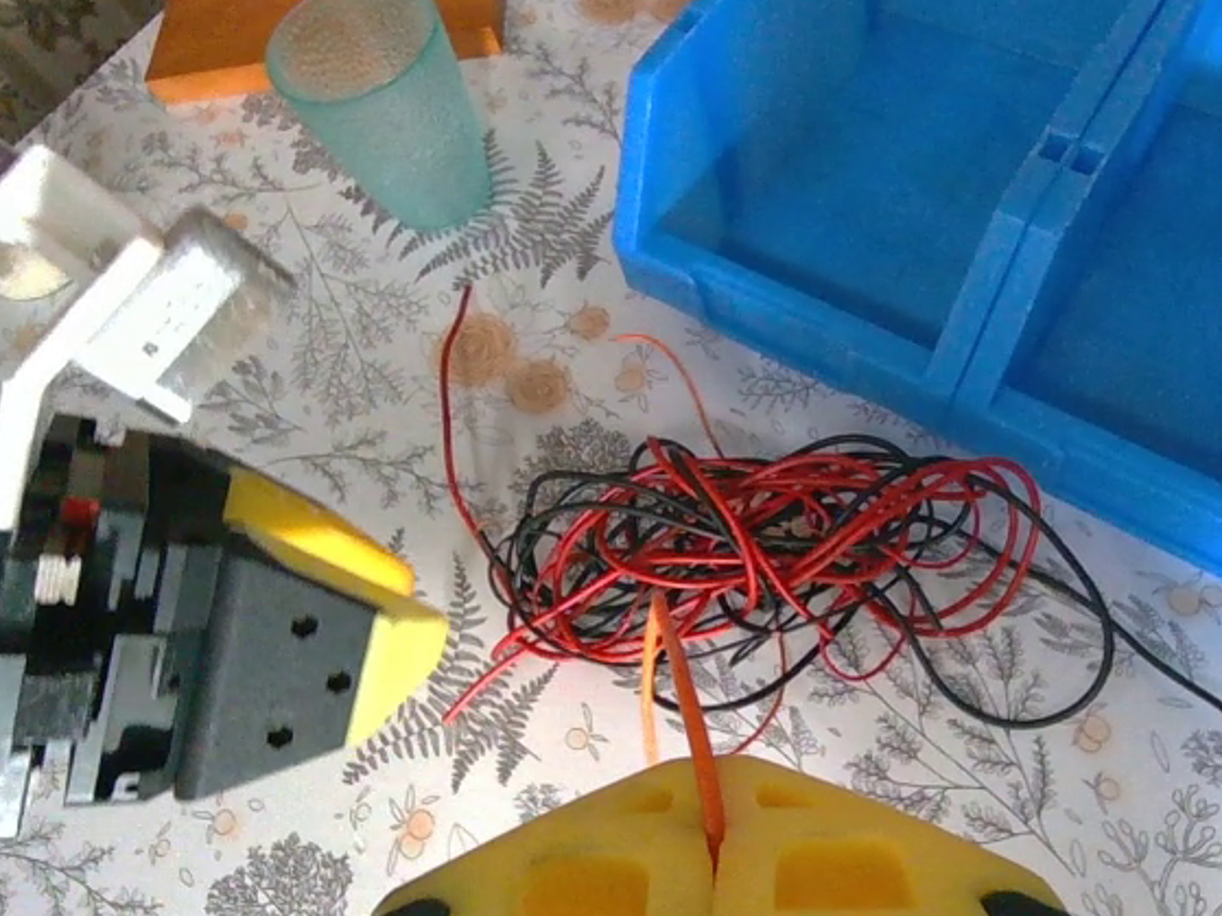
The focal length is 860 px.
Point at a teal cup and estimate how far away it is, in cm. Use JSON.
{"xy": [361, 60], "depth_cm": 35.1}
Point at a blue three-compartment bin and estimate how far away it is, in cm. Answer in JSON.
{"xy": [1056, 202], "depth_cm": 26.0}
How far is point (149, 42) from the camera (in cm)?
53.3
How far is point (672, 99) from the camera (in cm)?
31.9
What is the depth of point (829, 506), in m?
0.312
